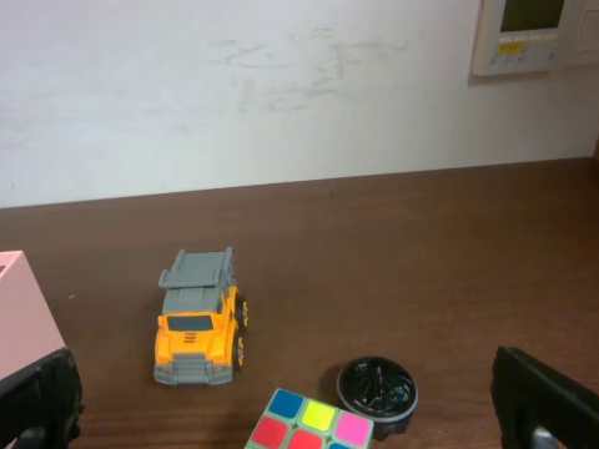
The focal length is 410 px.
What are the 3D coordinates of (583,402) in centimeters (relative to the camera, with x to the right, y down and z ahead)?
(4.8, 3.0, 7.1)

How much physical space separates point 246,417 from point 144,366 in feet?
0.32

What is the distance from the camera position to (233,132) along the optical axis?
58.5cm

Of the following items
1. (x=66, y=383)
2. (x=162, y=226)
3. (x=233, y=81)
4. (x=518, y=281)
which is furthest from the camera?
(x=233, y=81)

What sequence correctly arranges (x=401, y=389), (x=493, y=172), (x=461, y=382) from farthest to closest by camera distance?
(x=493, y=172) → (x=461, y=382) → (x=401, y=389)

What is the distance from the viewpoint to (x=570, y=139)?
2.169 ft

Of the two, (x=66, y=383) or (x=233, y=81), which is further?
(x=233, y=81)

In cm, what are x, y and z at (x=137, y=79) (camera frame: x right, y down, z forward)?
(-21.9, -19.7, 53.4)

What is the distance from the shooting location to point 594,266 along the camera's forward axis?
41.9 centimetres

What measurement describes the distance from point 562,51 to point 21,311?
717 millimetres

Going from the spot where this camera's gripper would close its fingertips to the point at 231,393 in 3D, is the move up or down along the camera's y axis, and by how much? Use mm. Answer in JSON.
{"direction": "down", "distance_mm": 89}

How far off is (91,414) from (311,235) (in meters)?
0.29

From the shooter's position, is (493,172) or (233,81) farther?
(493,172)

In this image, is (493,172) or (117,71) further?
(493,172)

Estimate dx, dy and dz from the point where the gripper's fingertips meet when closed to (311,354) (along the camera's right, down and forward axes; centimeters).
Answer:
(1.5, 7.0, 23.0)

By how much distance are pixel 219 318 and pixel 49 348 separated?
0.455 feet

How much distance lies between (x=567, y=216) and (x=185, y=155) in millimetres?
510

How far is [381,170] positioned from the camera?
0.64 meters

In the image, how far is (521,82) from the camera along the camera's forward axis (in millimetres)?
608

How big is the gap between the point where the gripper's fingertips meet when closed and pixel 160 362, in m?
0.22

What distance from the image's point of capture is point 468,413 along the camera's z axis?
278 mm

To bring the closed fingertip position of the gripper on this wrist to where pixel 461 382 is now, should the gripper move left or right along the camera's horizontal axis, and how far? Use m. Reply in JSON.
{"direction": "right", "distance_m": 0.123}

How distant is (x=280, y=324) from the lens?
35.6 centimetres

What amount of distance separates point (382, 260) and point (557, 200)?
0.28 metres

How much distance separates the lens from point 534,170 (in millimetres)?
642

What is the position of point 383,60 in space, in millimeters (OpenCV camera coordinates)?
(116, -228, 567)

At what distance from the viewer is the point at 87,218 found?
0.54 m
